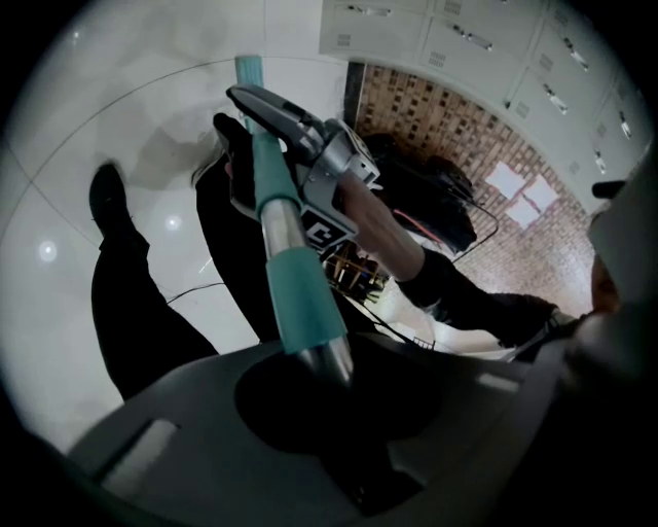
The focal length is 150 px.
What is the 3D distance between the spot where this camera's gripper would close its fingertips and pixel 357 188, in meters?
0.154

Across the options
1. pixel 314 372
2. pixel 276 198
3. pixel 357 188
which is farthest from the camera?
pixel 357 188

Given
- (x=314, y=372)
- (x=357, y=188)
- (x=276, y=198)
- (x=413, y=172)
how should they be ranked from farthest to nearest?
1. (x=413, y=172)
2. (x=357, y=188)
3. (x=276, y=198)
4. (x=314, y=372)

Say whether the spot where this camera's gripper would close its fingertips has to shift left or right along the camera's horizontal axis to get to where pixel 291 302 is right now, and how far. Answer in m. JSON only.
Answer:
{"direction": "left", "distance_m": 0.027}

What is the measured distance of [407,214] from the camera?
856 millimetres

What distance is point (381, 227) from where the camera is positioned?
0.578 feet

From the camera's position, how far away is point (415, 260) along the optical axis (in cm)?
18.3

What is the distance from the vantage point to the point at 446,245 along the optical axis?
35.08 inches

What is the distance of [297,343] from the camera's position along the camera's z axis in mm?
70

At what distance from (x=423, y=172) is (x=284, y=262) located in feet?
3.301

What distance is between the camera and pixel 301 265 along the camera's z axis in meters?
0.083

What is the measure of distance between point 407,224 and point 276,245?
102.2cm

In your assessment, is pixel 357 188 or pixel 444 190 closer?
pixel 357 188

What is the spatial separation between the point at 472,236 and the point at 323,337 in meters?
1.310

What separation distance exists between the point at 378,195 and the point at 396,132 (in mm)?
444

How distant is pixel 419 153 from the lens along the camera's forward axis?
2.623ft

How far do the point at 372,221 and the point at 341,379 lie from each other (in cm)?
15.7

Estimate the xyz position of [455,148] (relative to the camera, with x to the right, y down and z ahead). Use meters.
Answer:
(0.774, -0.705, 0.659)

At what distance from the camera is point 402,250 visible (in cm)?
18.2

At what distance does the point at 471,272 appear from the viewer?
4.358 ft

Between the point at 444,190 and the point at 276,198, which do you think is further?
the point at 444,190

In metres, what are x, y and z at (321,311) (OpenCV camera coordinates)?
(-0.004, 0.024, 0.076)

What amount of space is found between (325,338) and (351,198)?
15.0 cm

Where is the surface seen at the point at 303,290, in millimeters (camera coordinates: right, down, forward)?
(-13, 14, 78)

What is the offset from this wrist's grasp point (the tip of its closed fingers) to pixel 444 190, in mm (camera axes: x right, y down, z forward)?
(684, -491, 647)

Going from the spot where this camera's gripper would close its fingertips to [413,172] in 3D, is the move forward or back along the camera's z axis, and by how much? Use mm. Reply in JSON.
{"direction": "forward", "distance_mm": 636}
